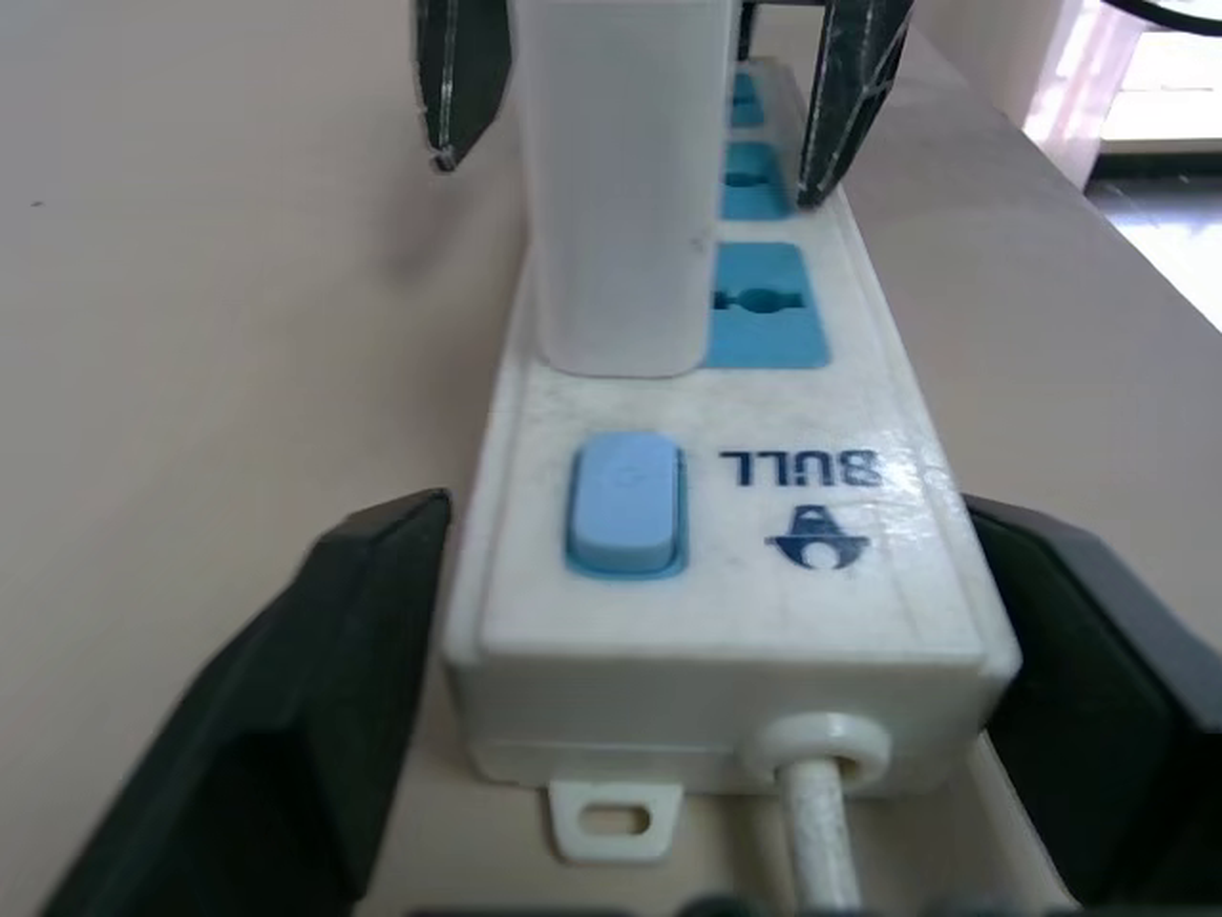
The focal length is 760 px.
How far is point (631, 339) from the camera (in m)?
0.10
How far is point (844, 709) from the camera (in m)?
0.08
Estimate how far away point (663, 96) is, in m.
0.08
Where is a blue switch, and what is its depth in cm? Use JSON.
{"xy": [625, 505], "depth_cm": 8.3}
